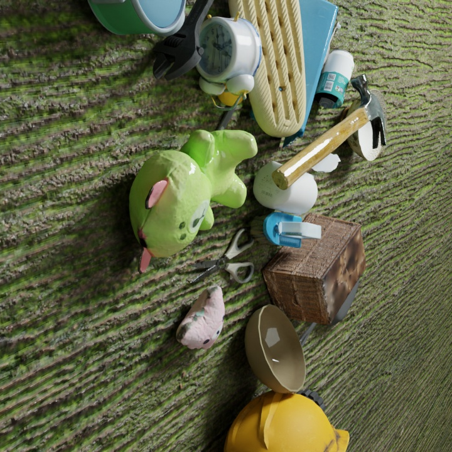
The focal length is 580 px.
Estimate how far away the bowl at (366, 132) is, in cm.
118.5
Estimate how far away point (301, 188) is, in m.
0.927
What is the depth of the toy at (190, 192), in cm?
73.0
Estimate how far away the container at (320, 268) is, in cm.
105.9
